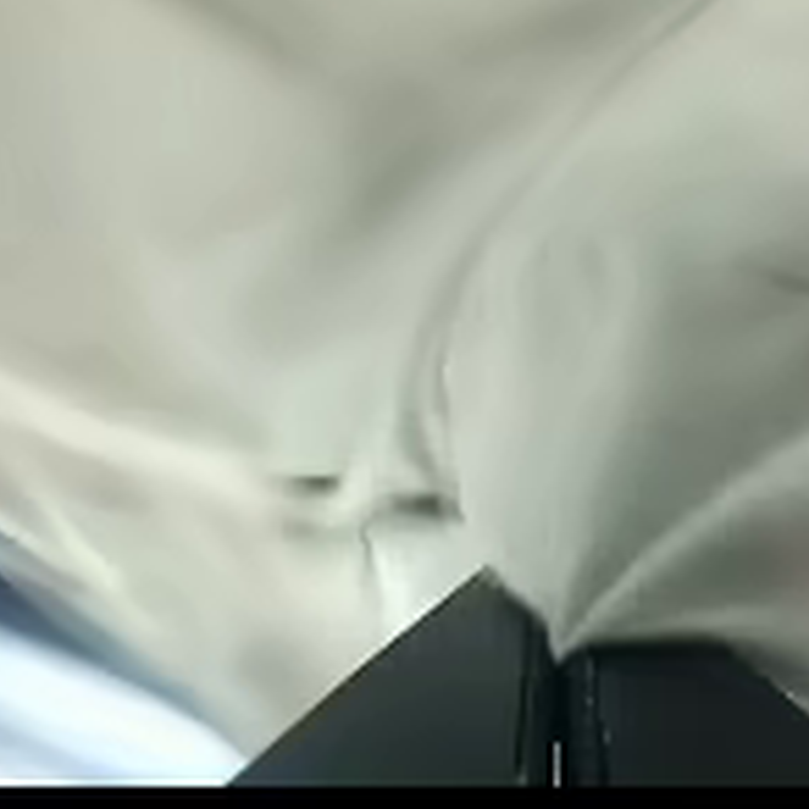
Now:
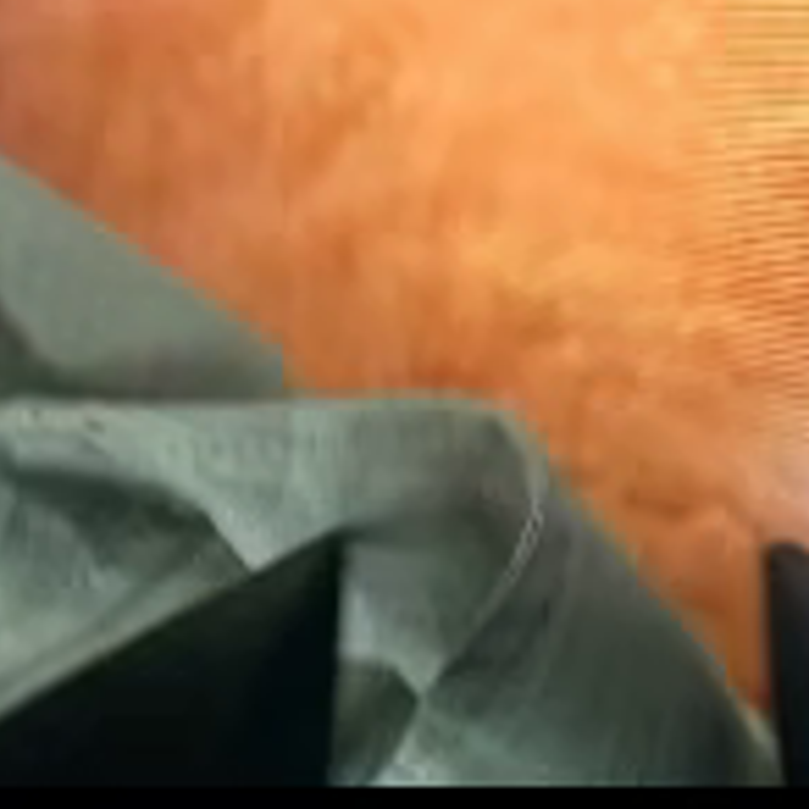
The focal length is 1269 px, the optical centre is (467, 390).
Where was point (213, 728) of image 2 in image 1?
on the gripper
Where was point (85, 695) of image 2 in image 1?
on the gripper
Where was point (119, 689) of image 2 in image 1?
on the gripper
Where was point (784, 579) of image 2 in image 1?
on the gripper
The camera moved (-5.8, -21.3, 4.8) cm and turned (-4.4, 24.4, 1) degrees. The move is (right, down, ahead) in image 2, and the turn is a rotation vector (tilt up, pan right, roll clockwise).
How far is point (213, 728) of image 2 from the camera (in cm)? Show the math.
Same point in image 1: it moves with the camera, so can't triangulate
Depth ≈ 11.9 cm
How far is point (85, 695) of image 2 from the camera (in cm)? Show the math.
Same point in image 1: it moves with the camera, so can't triangulate
Depth ≈ 11.4 cm
